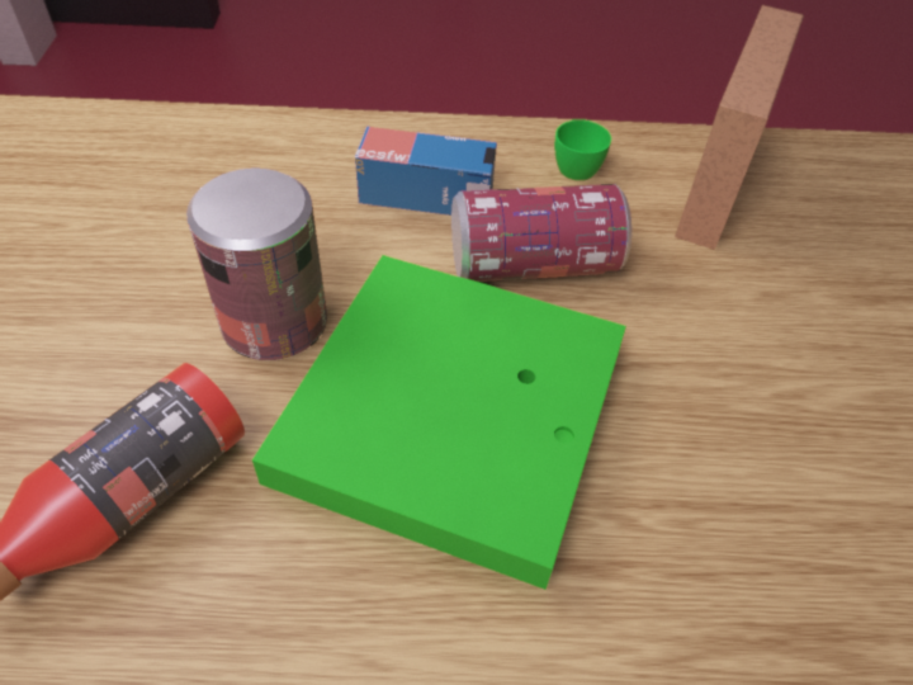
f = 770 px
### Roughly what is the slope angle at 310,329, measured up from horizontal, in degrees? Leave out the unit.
90

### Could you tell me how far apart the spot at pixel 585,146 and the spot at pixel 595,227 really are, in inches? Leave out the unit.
6.5

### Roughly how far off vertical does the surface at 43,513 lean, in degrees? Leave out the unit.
56

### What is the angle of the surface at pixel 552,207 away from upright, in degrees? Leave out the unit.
75

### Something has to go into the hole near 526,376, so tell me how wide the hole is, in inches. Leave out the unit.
0.5

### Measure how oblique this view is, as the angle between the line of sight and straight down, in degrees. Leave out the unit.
40

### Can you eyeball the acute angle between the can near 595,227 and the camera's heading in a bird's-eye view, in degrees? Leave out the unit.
80

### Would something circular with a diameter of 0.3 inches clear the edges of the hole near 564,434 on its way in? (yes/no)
yes

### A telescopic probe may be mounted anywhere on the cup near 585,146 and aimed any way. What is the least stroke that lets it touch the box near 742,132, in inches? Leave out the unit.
3.0

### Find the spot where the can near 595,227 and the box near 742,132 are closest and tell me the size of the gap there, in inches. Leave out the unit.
2.3

